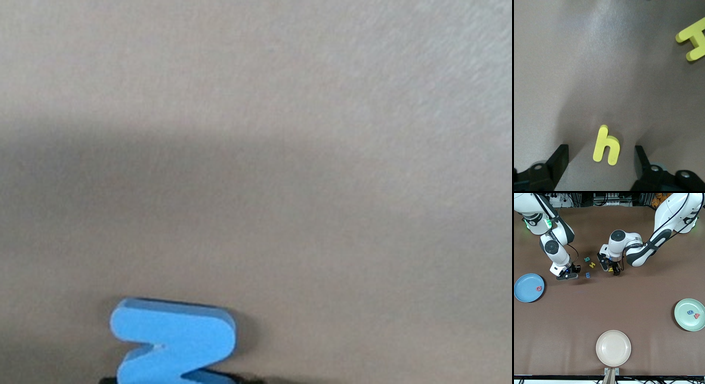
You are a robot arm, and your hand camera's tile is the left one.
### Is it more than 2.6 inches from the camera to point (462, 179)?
Yes

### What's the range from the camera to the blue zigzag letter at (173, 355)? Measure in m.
Roughly 0.142 metres.

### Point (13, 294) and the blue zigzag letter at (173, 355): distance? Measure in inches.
Estimated: 1.9 inches.

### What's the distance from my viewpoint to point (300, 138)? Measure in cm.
I'd say 14.6 centimetres.

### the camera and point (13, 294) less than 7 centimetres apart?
No

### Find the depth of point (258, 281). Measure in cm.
15.1 centimetres.

